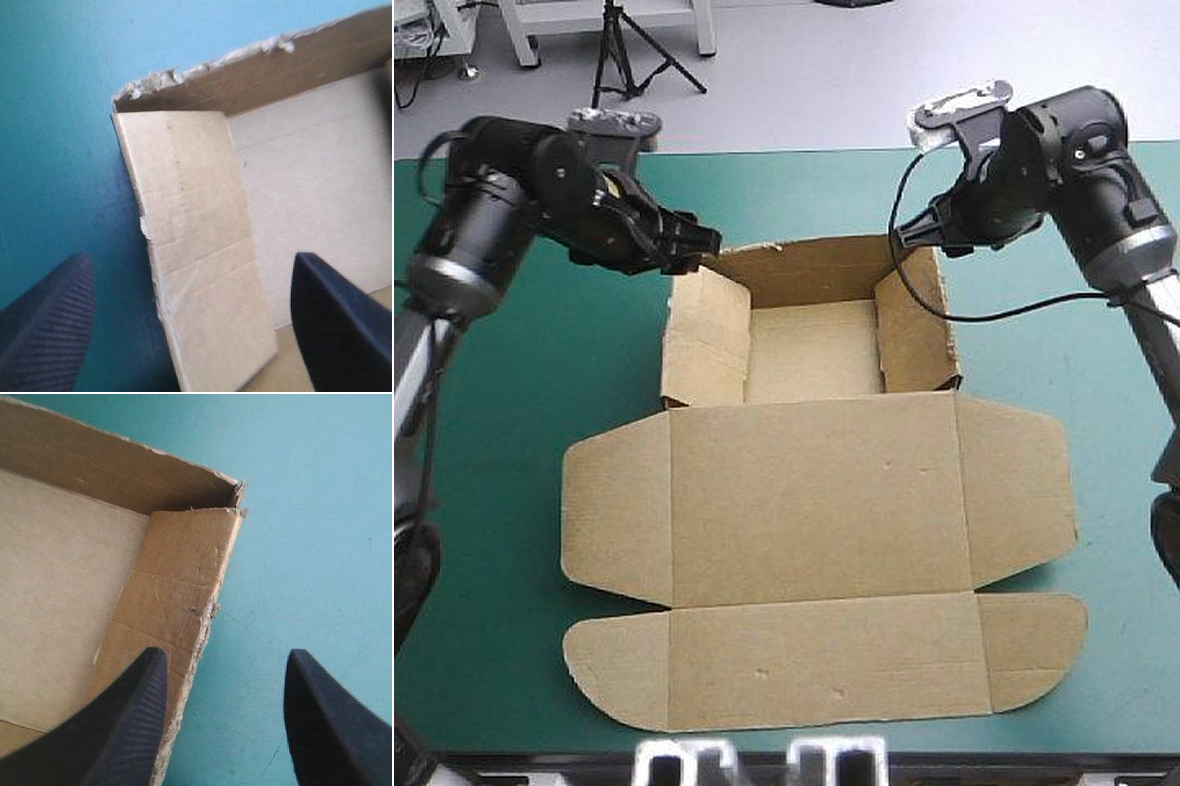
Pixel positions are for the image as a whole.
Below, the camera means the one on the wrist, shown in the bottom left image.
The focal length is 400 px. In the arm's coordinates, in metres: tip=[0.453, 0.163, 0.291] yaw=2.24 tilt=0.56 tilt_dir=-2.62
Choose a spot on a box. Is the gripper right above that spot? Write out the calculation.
Box: pixel (42, 581)
Spot straight below the gripper: (196, 660)
Gap right in the picture ≈ -0.115 m
Gap up in the picture ≈ 0.055 m
Picture right, in the arm's axes = (cos(yaw), sin(yaw)) = (cos(2.24), sin(2.24)) = (-0.620, 0.784)
Picture up, in the arm's axes = (-sin(yaw), cos(yaw)) = (-0.784, -0.620)
Move = gap right * picture right + gap up * picture up = -0.115 * (-0.620, 0.784) + 0.055 * (-0.784, -0.620) = (0.028, -0.124) m
Goal = tip + move = (0.453, 0.163) + (0.028, -0.124) = (0.481, 0.039) m
Distance to move = sqrt(0.028^2 + (-0.124)^2) = 0.127 m
Lined up (within 0.02 m)? 0.127 >= 0.02, so no
